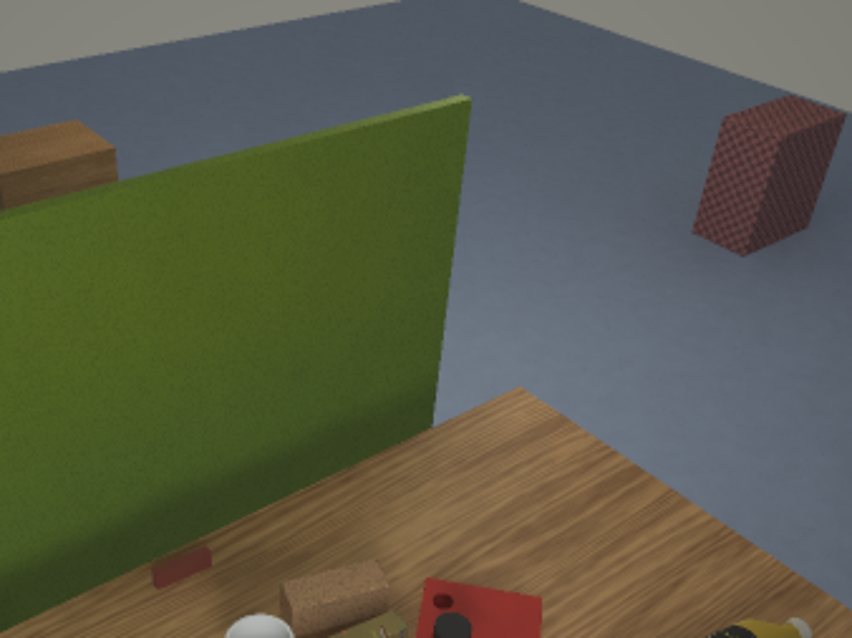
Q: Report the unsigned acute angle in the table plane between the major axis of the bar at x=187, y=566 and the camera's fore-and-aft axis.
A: 48°
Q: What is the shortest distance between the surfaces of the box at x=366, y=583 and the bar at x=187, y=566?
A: 4.1 inches
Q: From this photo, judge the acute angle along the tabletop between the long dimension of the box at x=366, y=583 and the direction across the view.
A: 25°
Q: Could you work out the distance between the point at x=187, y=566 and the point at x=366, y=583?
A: 8.3 inches
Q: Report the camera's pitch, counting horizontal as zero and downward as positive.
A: 32°
